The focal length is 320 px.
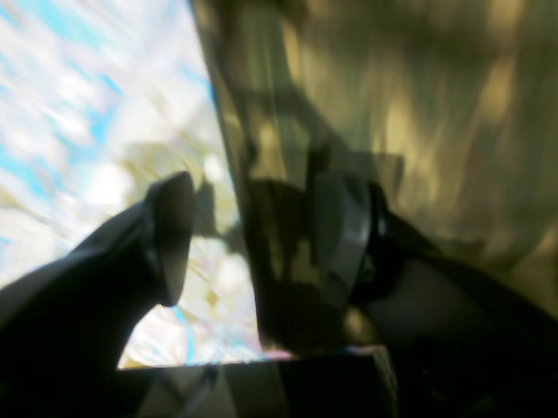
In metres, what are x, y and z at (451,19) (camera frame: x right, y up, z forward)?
(0.063, 0.070, 0.118)

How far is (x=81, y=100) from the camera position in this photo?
133 millimetres

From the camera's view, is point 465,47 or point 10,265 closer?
point 465,47

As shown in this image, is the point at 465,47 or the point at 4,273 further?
the point at 4,273

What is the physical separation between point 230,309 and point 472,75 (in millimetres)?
147

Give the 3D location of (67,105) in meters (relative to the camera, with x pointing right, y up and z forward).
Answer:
(-0.093, 0.045, 0.134)

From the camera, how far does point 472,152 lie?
138mm

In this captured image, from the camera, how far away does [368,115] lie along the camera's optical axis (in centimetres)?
13.5

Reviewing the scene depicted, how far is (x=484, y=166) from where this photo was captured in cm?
14.0

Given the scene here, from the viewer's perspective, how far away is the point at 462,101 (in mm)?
132

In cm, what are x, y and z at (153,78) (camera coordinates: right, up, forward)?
(-5.1, 5.3, 12.6)

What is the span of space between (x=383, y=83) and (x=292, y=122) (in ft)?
0.131

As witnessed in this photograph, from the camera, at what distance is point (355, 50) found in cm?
12.7

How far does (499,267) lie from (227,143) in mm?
127

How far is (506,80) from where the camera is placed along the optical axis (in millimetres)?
127

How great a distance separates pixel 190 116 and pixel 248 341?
11.2cm

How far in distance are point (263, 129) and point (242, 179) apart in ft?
0.075

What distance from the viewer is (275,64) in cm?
12.7

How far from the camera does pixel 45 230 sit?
6.18 inches

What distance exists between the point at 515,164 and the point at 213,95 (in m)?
0.131
